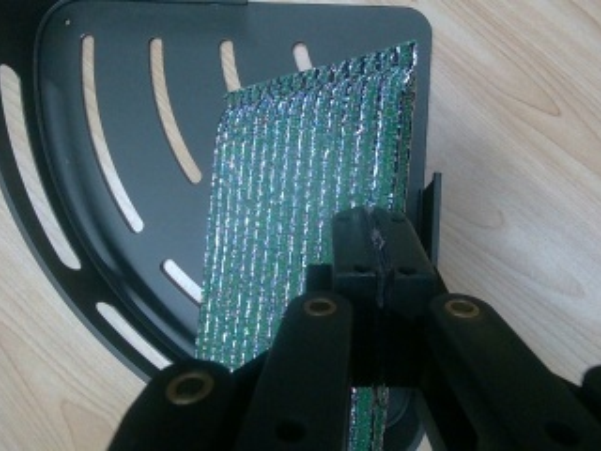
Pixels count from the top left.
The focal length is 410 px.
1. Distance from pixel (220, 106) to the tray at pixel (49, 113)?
3.8 in
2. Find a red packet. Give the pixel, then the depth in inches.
This image doesn't seem to have a red packet in it.
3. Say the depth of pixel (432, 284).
3.0 in
